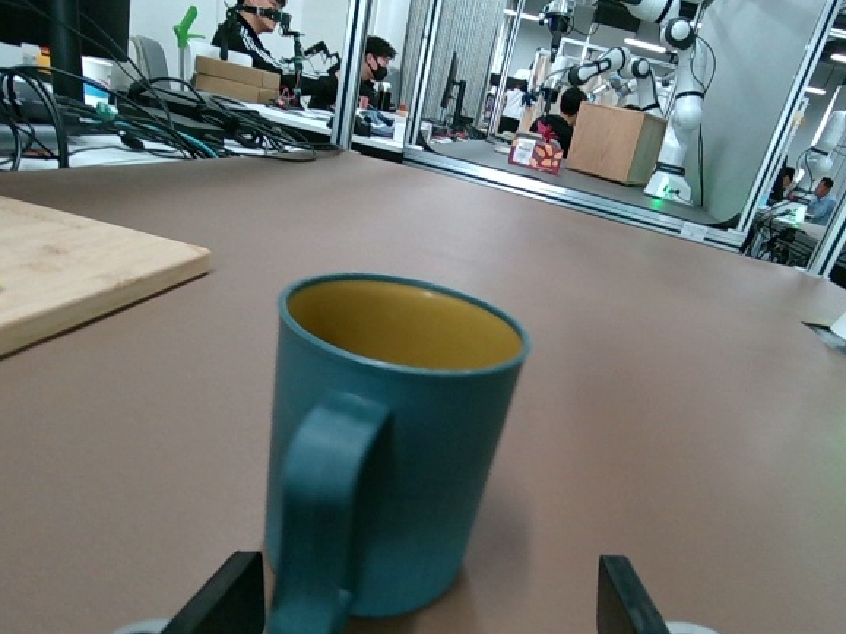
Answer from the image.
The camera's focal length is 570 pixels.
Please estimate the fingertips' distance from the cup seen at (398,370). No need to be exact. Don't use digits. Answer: six centimetres
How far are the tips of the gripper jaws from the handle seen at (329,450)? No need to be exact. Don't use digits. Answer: five centimetres
